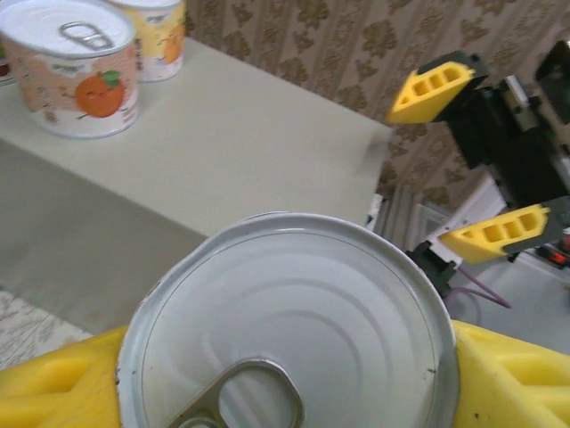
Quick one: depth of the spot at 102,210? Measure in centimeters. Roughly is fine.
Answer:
24 centimetres.
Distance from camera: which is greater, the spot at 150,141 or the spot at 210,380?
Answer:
The spot at 150,141.
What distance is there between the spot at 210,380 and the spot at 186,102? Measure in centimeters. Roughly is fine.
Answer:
26 centimetres.
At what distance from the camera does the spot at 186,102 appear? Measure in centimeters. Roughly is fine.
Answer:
29 centimetres.
